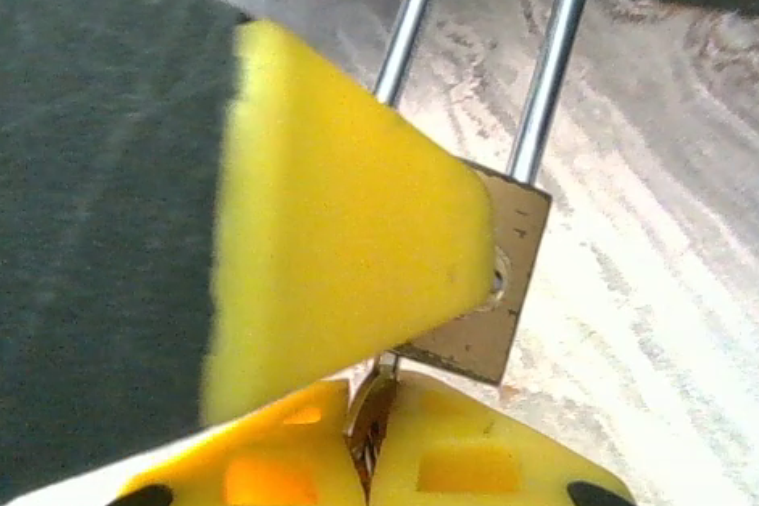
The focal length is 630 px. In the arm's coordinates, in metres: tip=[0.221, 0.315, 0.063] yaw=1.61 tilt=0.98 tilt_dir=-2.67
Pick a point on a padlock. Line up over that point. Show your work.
Padlock: pixel (469, 345)
Spot straight below the gripper: (370, 414)
Gap right in the image ≈ 0.020 m
Gap up in the image ≈ 0.008 m
Image right, in the arm's axes = (cos(yaw), sin(yaw)) = (cos(1.61), sin(1.61)) = (-0.039, 0.999)
Image up, in the arm's axes = (-sin(yaw), cos(yaw)) = (-0.999, -0.039)
Move = gap right × image right + gap up × image up = 0.020 × (-0.039, 0.999) + 0.008 × (-0.999, -0.039) = (-0.009, 0.020) m
Goal = tip + move = (0.221, 0.315) + (-0.009, 0.020) = (0.212, 0.335) m
Length of the move = √((-0.009)² + 0.020²) = 0.022 m
Lined up before the move (within 0.02 m)? 0.022 ≥ 0.02, so no
